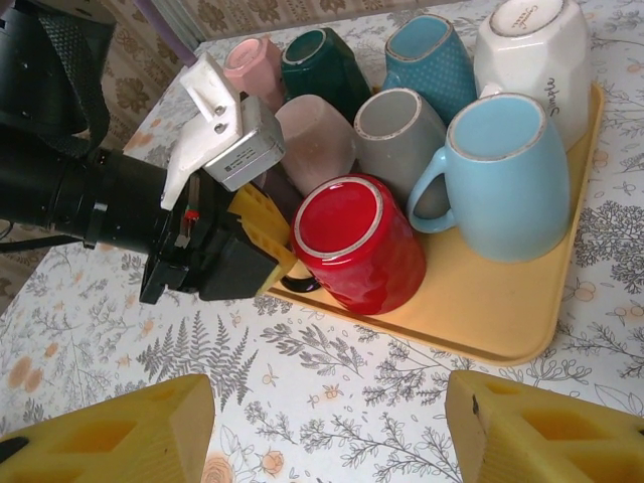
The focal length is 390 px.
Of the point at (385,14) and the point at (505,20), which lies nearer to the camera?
the point at (505,20)
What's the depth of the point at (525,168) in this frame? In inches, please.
9.2in
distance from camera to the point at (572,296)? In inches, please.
10.7in
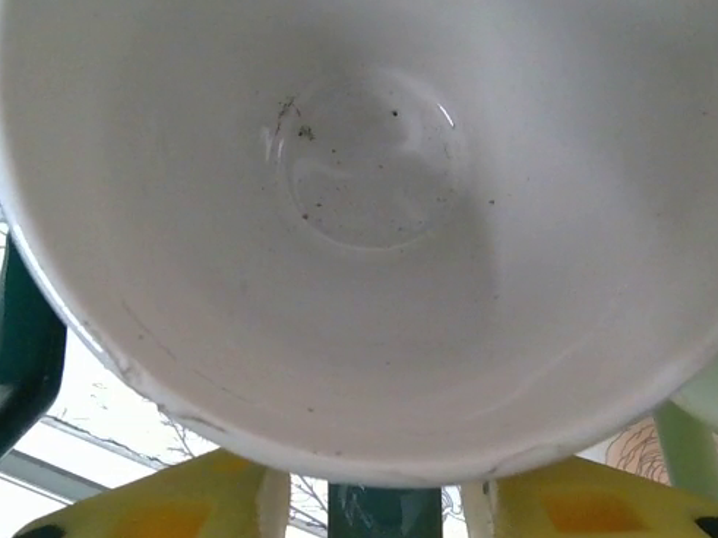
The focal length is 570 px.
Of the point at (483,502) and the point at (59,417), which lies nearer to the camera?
the point at (483,502)
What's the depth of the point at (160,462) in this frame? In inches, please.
6.3in
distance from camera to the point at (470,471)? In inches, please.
2.1in
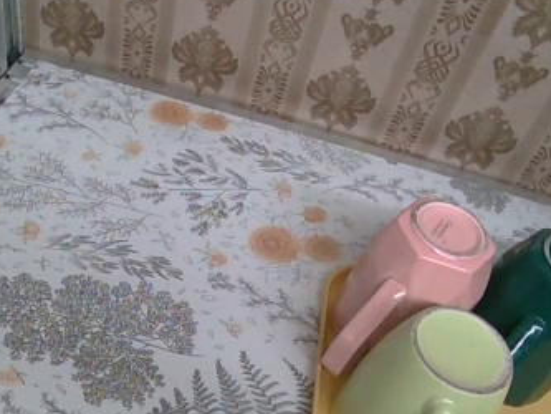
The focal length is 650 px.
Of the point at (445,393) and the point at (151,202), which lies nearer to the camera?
the point at (445,393)
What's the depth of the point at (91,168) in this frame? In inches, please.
21.6in
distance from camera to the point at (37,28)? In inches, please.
26.5in
